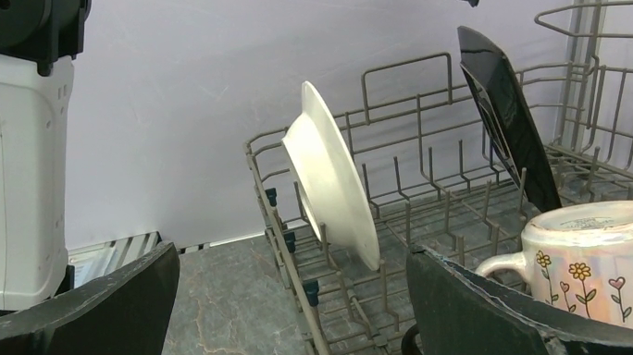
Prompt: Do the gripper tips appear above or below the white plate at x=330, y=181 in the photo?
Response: In the photo, the gripper tips are below the white plate at x=330, y=181.

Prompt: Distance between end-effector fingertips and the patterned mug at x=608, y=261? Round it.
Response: I estimate 20 cm.

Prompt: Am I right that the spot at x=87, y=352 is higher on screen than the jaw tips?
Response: No.

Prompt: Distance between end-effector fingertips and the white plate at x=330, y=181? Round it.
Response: I estimate 21 cm.

